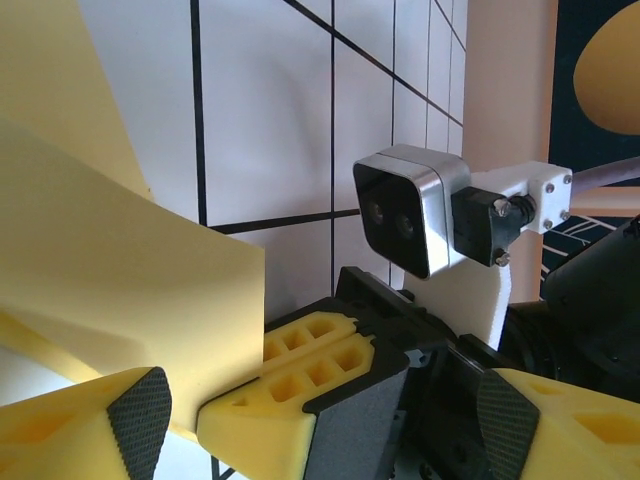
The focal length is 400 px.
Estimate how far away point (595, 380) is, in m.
0.172
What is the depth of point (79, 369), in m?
0.105
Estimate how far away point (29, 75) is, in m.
0.091
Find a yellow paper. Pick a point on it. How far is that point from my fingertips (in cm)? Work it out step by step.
Where the fingertips would meet: at (324, 386), depth ≈ 9.4 cm
Yellow paper: at (130, 285), depth ≈ 10.5 cm
Forward = object depth − fingertip depth = 10.5 − 9.4 = 1.1 cm
Right of the fingertips ≈ -5.2 cm
Down from the fingertips ≈ -2.3 cm
Total distance = √(forward² + right² + down²) = √(1.1² + (-5.2)² + (-2.3)²) = 5.8 cm
